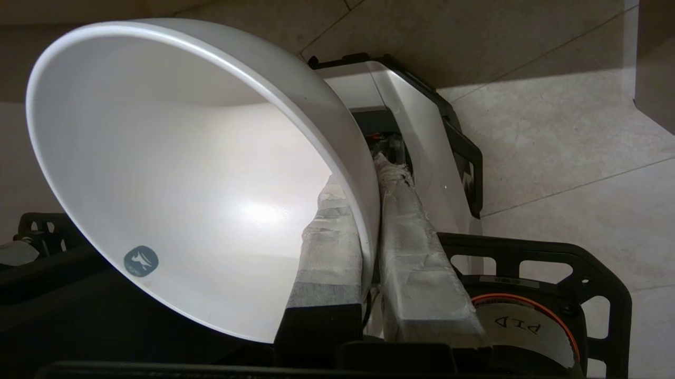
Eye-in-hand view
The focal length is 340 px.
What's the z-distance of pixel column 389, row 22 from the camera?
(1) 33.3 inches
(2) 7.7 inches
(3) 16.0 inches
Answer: (1) 33.3 inches
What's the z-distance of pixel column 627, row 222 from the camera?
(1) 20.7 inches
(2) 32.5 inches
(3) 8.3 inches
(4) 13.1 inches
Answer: (2) 32.5 inches
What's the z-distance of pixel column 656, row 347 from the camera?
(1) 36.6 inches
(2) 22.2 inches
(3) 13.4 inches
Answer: (1) 36.6 inches
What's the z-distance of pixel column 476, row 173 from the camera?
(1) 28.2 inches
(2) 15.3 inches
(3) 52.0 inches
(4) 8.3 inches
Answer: (1) 28.2 inches
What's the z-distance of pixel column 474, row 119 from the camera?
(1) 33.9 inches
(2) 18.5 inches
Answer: (1) 33.9 inches
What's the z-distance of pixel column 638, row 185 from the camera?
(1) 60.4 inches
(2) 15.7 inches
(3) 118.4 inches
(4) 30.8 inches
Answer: (4) 30.8 inches
